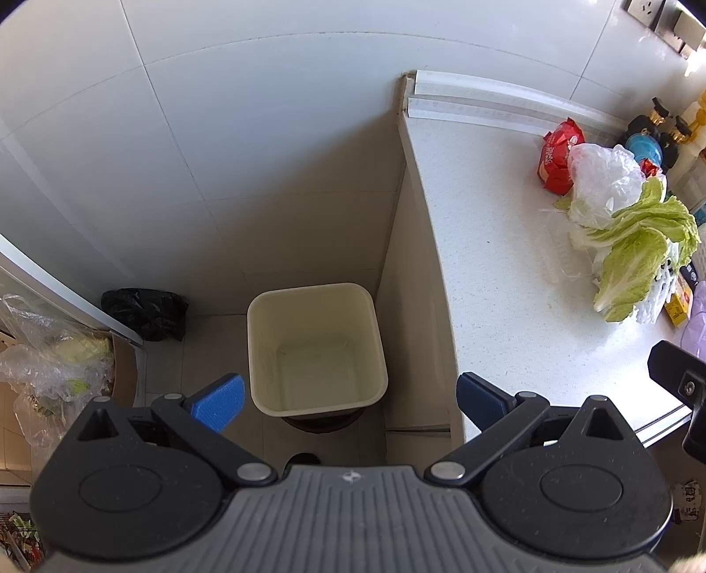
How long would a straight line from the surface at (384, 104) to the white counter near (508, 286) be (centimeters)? About 29 centimeters, straight-line.
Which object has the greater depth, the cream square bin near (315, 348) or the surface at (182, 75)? It's the cream square bin near (315, 348).
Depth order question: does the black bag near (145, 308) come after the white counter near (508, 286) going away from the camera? yes
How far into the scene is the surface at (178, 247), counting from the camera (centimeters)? Roughly 66 centimeters.
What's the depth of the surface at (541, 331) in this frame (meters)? Depth: 0.27 meters.
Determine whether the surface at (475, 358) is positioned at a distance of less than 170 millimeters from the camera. no
